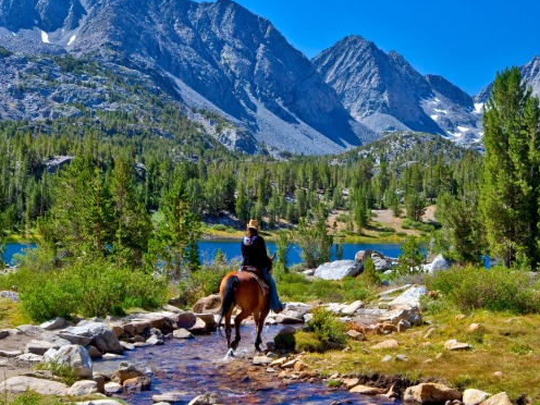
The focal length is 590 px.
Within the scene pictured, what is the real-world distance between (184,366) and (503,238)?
3528cm

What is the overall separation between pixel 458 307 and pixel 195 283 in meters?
18.3

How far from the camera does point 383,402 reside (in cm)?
1612

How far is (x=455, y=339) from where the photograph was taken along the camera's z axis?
20773 mm

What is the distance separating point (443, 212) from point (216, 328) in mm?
34002

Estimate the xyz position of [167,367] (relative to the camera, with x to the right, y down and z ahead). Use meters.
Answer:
(-3.73, 6.03, 21.28)

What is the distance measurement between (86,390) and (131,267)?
30813 millimetres

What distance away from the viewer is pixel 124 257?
46.2 meters

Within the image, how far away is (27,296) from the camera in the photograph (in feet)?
92.0

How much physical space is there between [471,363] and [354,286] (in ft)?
78.5

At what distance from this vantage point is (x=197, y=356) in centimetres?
2337

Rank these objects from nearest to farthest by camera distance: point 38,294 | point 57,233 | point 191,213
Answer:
point 38,294
point 191,213
point 57,233

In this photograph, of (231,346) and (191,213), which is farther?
(191,213)

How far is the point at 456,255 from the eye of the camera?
2153 inches

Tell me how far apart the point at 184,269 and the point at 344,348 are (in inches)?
1011

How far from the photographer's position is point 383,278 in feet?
155

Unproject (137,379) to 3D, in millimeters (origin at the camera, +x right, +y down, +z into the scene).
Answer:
(-4074, 5488, 18064)

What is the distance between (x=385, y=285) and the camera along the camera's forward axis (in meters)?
43.8

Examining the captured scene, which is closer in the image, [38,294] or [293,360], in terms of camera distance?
[293,360]

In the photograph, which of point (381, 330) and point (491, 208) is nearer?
point (381, 330)

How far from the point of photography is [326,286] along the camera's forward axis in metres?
43.8

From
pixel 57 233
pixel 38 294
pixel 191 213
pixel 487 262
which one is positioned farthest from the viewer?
pixel 487 262

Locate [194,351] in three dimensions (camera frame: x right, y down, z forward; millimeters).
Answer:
(-3165, 6280, 24612)
